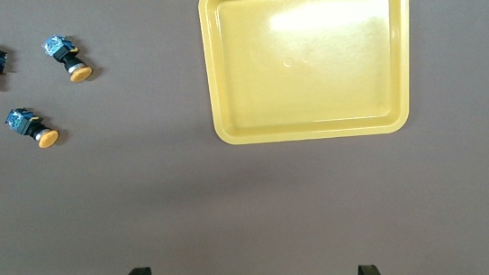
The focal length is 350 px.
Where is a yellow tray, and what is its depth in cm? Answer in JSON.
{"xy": [307, 50], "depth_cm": 59.4}
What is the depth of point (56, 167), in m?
0.672
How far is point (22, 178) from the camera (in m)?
0.682
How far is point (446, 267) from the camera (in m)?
0.681
